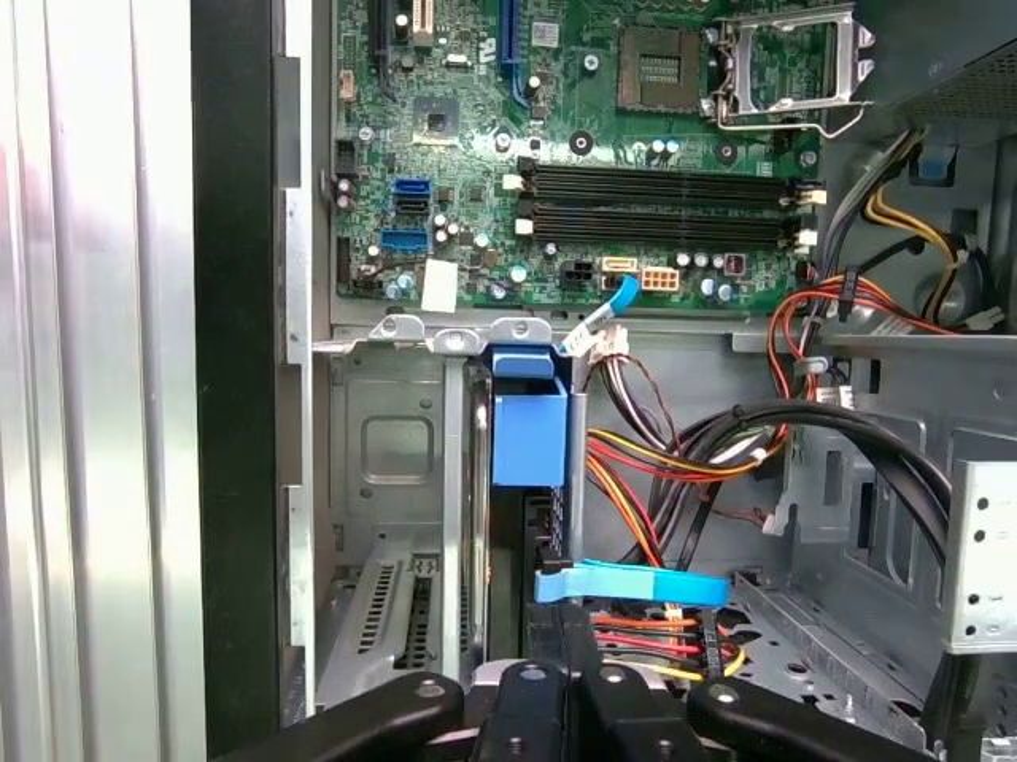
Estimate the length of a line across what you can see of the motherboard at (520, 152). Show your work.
Actual span ≈ 24.7 cm
Edges: (334, 150), (819, 156)
Apparent span = √((819 − 334)² + (156 − 150)²) = 485 px
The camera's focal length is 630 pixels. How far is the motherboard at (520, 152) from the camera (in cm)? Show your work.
Depth = focal length × actual span ÷ apparent span = 630 × 24.7 ÷ 485 = 32.1 cm
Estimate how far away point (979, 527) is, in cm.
19.0
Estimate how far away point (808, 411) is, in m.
0.273
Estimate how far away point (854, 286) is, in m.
0.293
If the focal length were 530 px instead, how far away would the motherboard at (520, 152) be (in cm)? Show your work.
Depth = focal length × actual span ÷ apparent span = 530 × 24.7 ÷ 485 = 27.0 cm
